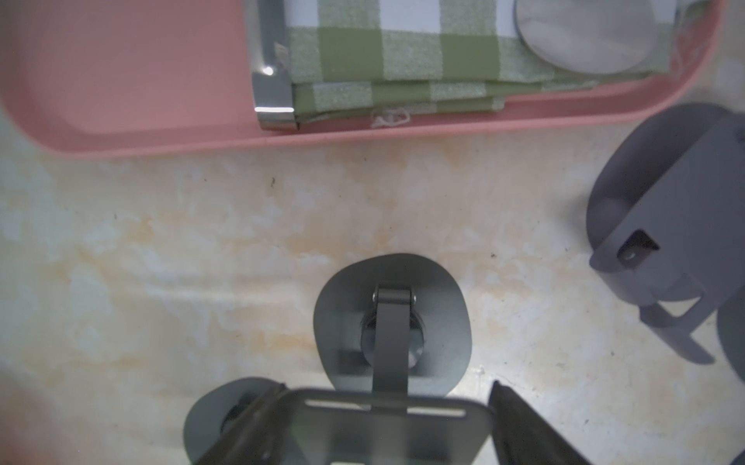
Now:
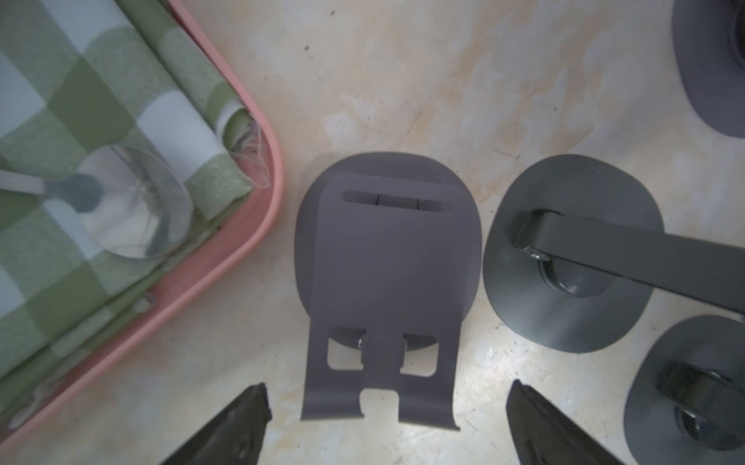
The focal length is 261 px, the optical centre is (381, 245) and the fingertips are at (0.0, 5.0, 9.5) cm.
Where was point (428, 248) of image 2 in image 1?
out of view
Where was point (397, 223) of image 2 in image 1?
out of view
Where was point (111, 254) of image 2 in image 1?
[522, 45]
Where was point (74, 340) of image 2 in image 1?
[449, 92]
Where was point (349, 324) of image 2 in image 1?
[653, 234]
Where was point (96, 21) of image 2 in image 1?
out of view
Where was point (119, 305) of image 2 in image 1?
[492, 91]
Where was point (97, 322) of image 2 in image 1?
[471, 92]
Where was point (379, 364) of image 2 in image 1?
[644, 281]
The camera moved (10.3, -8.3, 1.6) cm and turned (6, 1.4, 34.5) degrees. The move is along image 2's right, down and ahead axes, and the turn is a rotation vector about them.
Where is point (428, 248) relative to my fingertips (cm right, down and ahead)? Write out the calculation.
Same point in image 1: out of view, so can't triangulate
Estimated depth ≈ 9.6 cm
Right of the camera = (x - centre x) · depth / focal length = (428 - 381) · 9.6 / 261 = 1.7 cm
Down from the camera = (y - centre y) · depth / focal length = (248 - 245) · 9.6 / 261 = 0.1 cm
Offset = (right, down, depth) - fingertips = (1.7, 0.1, 9.6) - (0.0, 5.0, 9.5) = (1.7, -4.9, 0.1) cm
Between the fingers? no
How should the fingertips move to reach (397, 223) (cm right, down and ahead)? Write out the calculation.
Same point in image 1: out of view, so can't triangulate
Estimated depth ≈ 9.5 cm
Right of the camera = (x - centre x) · depth / focal length = (397 - 381) · 9.5 / 261 = 0.6 cm
Down from the camera = (y - centre y) · depth / focal length = (223 - 245) · 9.5 / 261 = -0.8 cm
Offset = (right, down, depth) - fingertips = (0.6, -0.8, 9.5) - (0.0, 5.0, 9.5) = (0.6, -5.8, 0.0) cm
Between the fingers? no
